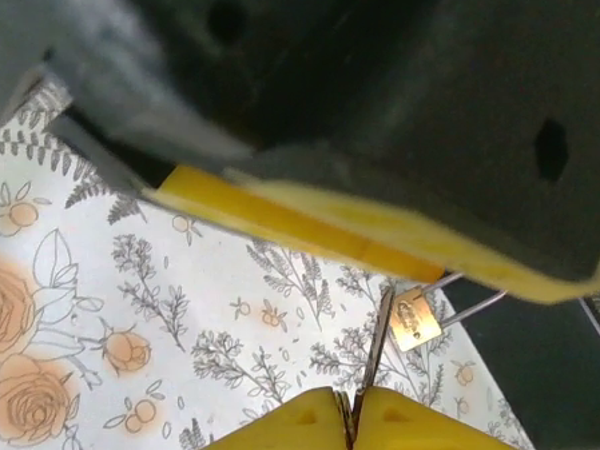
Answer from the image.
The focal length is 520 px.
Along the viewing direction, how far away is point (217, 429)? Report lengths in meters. 0.233 m
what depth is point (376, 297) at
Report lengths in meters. 0.301 m
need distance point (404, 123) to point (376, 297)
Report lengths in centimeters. 27.1 cm
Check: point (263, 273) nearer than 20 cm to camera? No
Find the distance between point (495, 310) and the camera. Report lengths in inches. 11.8 in
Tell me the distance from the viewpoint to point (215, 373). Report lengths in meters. 0.242 m
